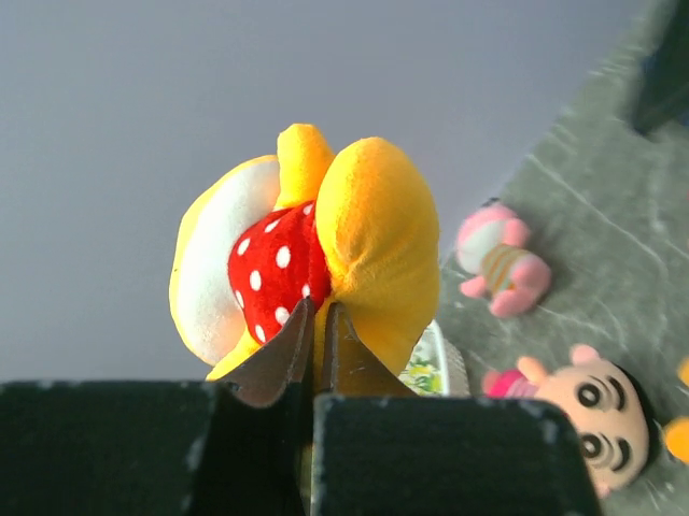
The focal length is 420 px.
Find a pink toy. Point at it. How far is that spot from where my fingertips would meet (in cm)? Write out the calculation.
Where the fingertips would meet: at (326, 310), depth ≈ 14.9 cm
Pink toy: at (510, 273), depth ≈ 54.9 cm
Ahead = object depth - fingertip depth = 54.9 - 14.9 = 40.0 cm
Right of the fingertips ≈ 22.5 cm
Down from the fingertips ≈ -0.1 cm
Straight-line distance = sqrt(ahead^2 + right^2 + down^2) = sqrt(40.0^2 + 22.5^2 + (-0.1)^2) = 45.9 cm
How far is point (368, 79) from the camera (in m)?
0.613
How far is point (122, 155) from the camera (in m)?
0.567
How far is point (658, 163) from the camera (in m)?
0.529
